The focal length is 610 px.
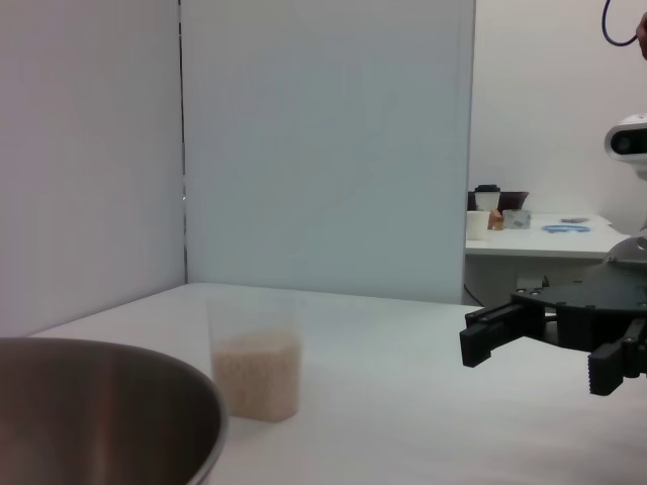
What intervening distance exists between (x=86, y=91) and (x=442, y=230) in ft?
1.46

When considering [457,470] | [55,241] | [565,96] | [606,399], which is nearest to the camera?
[457,470]

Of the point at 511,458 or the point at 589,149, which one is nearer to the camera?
the point at 511,458

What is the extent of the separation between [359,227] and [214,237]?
215 mm

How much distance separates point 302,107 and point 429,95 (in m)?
0.17

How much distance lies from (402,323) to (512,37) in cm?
149.1

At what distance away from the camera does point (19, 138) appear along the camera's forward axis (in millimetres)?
597

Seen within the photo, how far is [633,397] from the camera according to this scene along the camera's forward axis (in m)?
0.46

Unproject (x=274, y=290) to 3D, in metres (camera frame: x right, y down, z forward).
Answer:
(-0.058, 0.062, 0.837)

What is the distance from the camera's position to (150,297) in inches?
31.31

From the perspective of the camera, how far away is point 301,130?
0.81 m

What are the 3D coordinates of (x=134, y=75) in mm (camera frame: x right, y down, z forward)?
(-223, -209, 760)

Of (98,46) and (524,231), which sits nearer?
(98,46)

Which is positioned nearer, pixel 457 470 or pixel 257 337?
pixel 457 470

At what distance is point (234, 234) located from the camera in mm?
868

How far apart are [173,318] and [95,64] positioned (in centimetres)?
29.7

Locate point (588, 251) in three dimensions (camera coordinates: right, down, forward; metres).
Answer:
(0.576, 0.013, 1.315)

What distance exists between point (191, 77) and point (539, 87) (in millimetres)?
1349

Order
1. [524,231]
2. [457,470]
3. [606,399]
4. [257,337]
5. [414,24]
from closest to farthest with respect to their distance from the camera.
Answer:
[457,470] < [257,337] < [606,399] < [414,24] < [524,231]

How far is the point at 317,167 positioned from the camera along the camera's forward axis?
0.81 metres

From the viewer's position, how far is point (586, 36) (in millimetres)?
1818

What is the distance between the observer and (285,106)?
2.668ft

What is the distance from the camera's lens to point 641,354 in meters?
0.27
